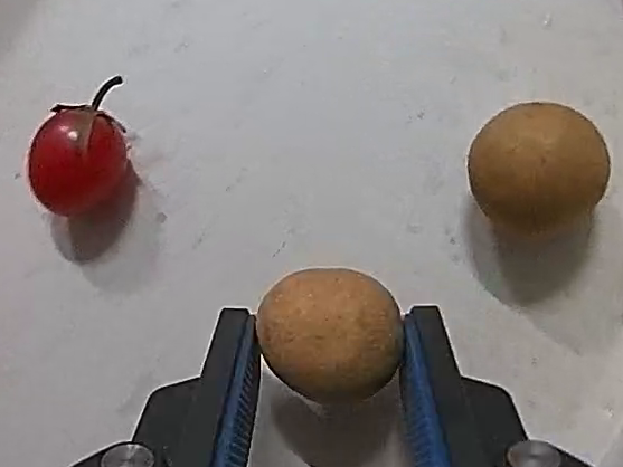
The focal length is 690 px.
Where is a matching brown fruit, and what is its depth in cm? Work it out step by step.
Position in the image: (539, 168)
Opposite edges: (478, 206), (597, 129)
Apparent span = √((597 − 478)² + (206 − 129)²) = 142 px
Actual span ≈ 2.6 cm
Distance from the camera = focal length × actual span ÷ apparent span = 690 × 2.6 ÷ 142 = 12.6 cm
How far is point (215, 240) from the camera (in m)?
0.147
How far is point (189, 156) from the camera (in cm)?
15.3
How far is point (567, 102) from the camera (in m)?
0.141
